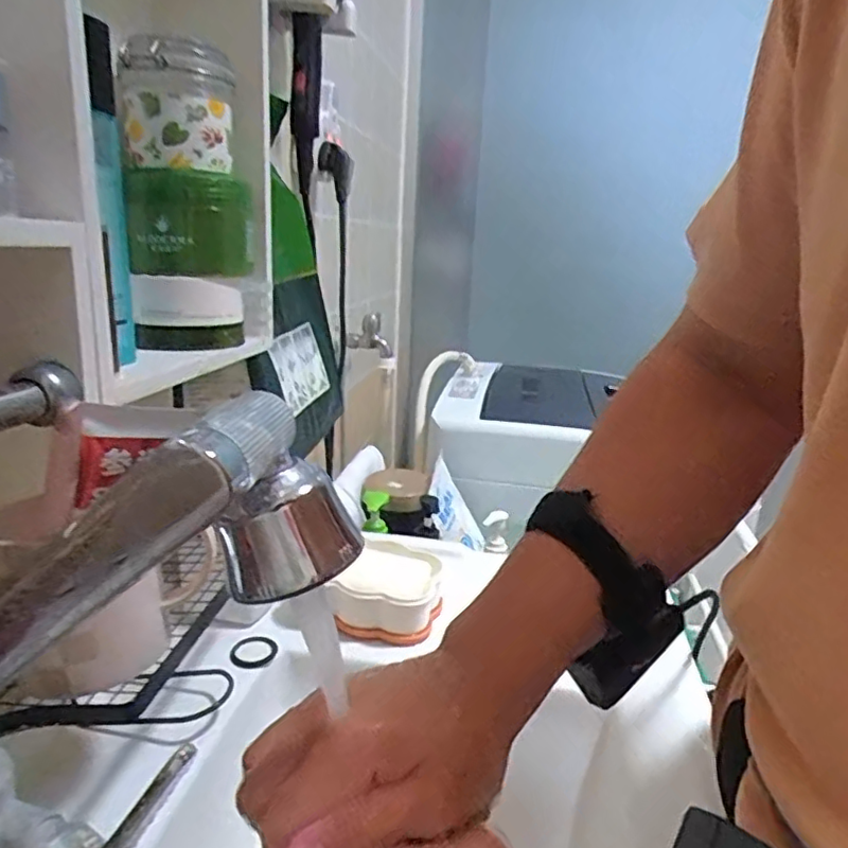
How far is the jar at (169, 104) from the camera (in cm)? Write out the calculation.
Edge pixels: (176, 36), (176, 170)
True span ≈ 9.4 cm
Span in pixels = 170 − 36 = 134 px
Focal length ≈ 640 px
Distance = focal length × true span / span in pixels = 640 × 9.4 / 134 = 44.9 cm
